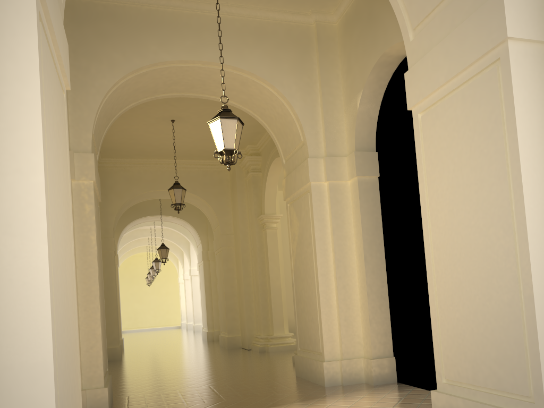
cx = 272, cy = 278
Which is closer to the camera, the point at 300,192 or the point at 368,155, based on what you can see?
the point at 368,155

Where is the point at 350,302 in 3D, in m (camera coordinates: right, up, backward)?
(1.38, -0.42, -8.15)

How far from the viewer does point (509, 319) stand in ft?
13.3

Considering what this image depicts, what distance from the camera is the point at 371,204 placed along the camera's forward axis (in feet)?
26.5

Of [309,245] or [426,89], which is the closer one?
[426,89]

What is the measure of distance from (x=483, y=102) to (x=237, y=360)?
9736mm

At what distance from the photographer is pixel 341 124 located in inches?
329

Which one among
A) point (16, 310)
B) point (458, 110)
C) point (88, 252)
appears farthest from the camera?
point (88, 252)

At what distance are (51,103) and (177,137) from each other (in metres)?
11.1

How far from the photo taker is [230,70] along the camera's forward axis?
8.12 m

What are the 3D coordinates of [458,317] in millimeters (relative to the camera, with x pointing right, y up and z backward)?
(1881, -395, -4687)

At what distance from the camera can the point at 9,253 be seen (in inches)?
107

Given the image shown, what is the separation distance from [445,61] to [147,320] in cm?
3909

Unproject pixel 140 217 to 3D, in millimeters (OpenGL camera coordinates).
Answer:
(-5645, 2628, -19974)

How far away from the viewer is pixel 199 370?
11226 millimetres

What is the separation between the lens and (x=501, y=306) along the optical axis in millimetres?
4133

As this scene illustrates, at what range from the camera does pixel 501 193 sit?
407cm

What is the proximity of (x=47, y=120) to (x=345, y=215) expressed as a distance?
19.3 ft

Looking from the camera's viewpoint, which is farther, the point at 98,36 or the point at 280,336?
the point at 280,336

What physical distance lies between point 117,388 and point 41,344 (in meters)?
7.17

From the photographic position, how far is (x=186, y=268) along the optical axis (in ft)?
109

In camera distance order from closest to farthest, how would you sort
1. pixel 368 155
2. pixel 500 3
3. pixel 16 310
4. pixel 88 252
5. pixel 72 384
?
pixel 16 310 → pixel 72 384 → pixel 500 3 → pixel 88 252 → pixel 368 155

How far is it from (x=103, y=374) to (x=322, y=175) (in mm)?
4908
